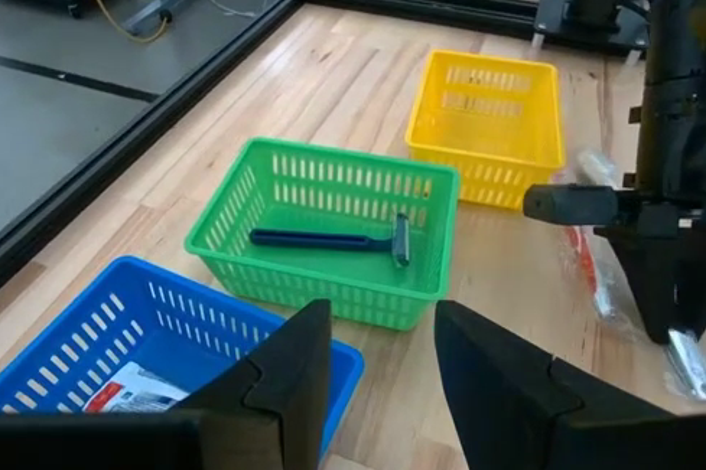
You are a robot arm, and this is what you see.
(1) Do I correct left or right to get aligned with the blue bin seen at (147, 317)?
(A) left
(B) right
Solution: A
(2) Is the green bin seen at (296, 186) left or right of the gripper, and by how much?
(A) right by 0.05 m
(B) left by 0.05 m
Solution: B
(3) Along the line the hand is pointing, how far ahead of the fingertips does the blue bin seen at (147, 317) lie?
(A) 0.15 m
(B) 0.24 m
(C) 0.63 m
(D) 0.39 m
Solution: A
(4) find the forward offset of the green bin seen at (296, 186) from the fingertips along the approach axis
(A) 0.25 m
(B) 0.16 m
Solution: A
